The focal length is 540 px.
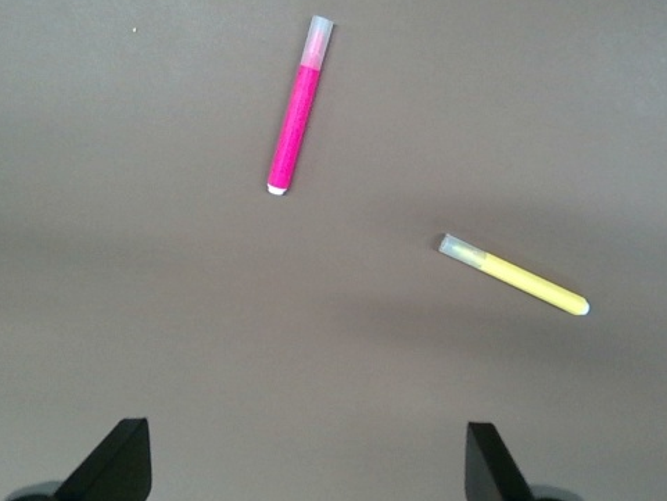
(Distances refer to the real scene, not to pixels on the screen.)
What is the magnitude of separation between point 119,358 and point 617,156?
44.2cm

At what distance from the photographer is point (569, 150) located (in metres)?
0.406

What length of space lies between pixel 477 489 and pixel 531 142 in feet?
1.073

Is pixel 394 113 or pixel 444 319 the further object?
pixel 444 319

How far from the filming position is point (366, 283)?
0.443 metres

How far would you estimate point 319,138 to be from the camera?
16.21 inches

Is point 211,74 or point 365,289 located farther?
point 365,289

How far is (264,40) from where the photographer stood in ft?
1.291

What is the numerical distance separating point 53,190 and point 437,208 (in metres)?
0.306

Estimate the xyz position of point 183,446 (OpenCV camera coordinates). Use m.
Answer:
(-0.135, 0.177, 0.492)

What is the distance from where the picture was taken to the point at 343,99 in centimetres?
40.3

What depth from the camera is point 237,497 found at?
50.6 cm

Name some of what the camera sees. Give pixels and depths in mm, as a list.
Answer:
- yellow pen (513,275): 429 mm

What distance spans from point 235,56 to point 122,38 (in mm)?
84

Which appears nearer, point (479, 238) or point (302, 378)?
point (479, 238)

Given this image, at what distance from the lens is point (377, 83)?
0.399 meters

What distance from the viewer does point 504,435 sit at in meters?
0.476

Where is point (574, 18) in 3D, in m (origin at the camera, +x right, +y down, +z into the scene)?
(0.176, -0.169, 0.379)
